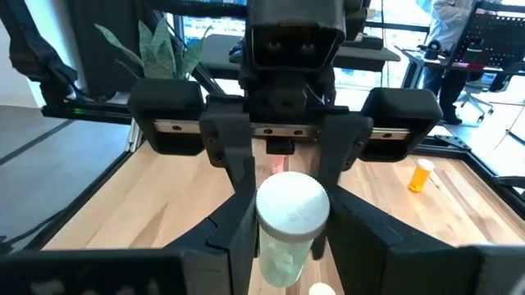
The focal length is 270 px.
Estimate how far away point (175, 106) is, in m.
0.160
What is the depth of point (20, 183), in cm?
161.7
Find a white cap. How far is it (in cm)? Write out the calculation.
Position in the image: (292, 203)
Endpoints: (292, 172), (292, 242)
Size in pixels = 242 - 172 = 70 px
Real size ≈ 2.6 cm
Depth = focal length · real size / size in pixels = 270 · 2.6 / 70 = 10.0 cm
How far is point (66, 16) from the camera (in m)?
2.296
